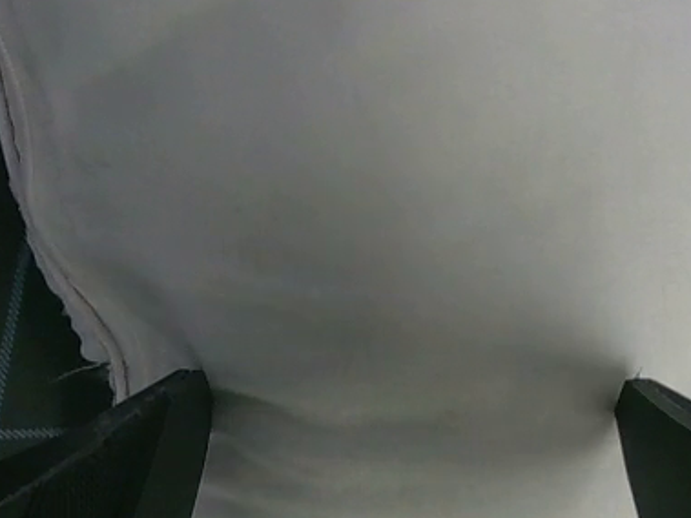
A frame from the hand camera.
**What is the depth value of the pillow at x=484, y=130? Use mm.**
139

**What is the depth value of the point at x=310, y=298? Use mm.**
139

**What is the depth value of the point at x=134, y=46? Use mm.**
136

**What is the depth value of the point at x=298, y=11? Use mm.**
134

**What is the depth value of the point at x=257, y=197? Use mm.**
135

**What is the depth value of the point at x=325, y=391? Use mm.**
144

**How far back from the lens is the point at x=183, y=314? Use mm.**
144

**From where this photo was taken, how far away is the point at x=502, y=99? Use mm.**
140

